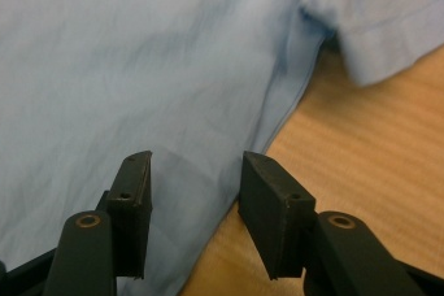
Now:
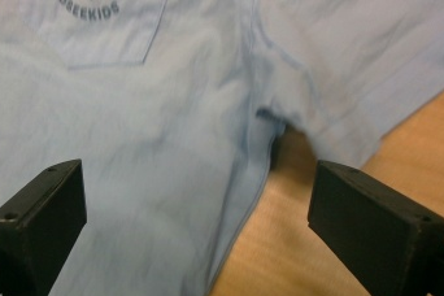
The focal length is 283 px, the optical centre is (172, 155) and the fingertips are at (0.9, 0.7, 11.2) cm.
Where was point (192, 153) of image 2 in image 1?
[230, 52]
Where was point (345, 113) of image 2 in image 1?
[386, 20]
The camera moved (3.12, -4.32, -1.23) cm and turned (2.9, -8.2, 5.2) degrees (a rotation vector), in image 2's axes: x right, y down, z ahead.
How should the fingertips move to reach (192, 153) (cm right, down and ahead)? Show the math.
Match in image 1: (230, 52)
Lens distortion: small
With the camera's turn undone = (230, 52) rotated by (-2.9, 8.2, -5.2) degrees = (263, 58)
Shift in y = 58 − 153 = -95 px
Pixels from centre = 58 − 155 = -97 px
Depth = (focal length × move down − pixels from centre × move ahead) / shift = (283 × (-4.32) − (-97) × (-1.23)) / (-95) = (-1222.56 − 119.31) / (-95) = -1341.87 / (-95) = 14.1 cm
Right of the camera = (x − centre x) × depth / focal length = (192 − 172) × 14.1 / 283 = 1.0 cm
Down from the camera = (y − centre y) × depth / focal length = (153 − 155) × 14.1 / 283 = -0.1 cm
Offset = (right, down, depth) − fingertips = (1.0, -0.1, 14.1) − (0.9, 0.7, 11.2) = (0.1, -0.8, 2.9) cm
If I closed now, would that point be between the fingertips? no
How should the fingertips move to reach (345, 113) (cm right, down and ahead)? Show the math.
Match in image 1: (386, 20)
Lens distortion: small
With the camera's turn undone = (386, 20) rotated by (-2.9, 8.2, -5.2) degrees = (436, -1)
Shift in y = -1 − 113 = -114 px
Pixels from centre = -1 − 155 = -156 px
Depth = (focal length × move down − pixels from centre × move ahead) / shift = (283 × (-4.32) − (-156) × (-1.23)) / (-114) = (-1222.56 − 191.88) / (-114) = -1414.44 / (-114) = 12.4 cm
Right of the camera = (x − centre x) × depth / focal length = (345 − 172) × 12.4 / 283 = 7.6 cm
Down from the camera = (y − centre y) × depth / focal length = (113 − 155) × 12.4 / 283 = -1.8 cm
Offset = (right, down, depth) − fingertips = (7.6, -1.8, 12.4) − (0.9, 0.7, 11.2) = (6.7, -2.5, 1.2) cm
If I closed now, would that point be between the fingertips? no
